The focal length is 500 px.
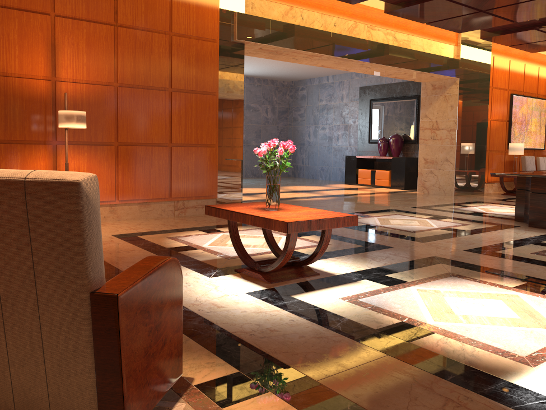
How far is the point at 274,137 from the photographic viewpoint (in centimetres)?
1774

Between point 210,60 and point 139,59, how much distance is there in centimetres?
115

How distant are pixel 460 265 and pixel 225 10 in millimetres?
5262

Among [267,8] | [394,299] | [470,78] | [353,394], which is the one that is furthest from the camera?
[470,78]

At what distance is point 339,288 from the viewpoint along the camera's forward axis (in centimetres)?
379

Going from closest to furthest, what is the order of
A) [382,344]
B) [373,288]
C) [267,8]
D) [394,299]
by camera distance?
[382,344]
[394,299]
[373,288]
[267,8]

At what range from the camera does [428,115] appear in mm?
12114

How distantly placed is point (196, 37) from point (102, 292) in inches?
251

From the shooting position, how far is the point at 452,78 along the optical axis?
1148 centimetres

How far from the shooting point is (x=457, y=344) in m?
2.76

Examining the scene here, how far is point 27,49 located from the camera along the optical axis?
596 cm

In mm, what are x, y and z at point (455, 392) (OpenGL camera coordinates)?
(800, -820, -2216)

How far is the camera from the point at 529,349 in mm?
2702

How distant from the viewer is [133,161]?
6.92m

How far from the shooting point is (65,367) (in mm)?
1732

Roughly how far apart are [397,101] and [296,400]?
13.0 metres

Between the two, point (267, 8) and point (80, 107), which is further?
point (267, 8)

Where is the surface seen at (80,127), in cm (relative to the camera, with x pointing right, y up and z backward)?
(-220, 88, -563)

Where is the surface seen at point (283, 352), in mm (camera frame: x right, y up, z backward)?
(52, -761, -2606)

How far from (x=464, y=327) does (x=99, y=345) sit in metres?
2.20

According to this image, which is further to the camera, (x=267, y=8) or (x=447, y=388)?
(x=267, y=8)

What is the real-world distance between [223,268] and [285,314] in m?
1.27

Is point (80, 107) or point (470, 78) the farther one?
point (470, 78)
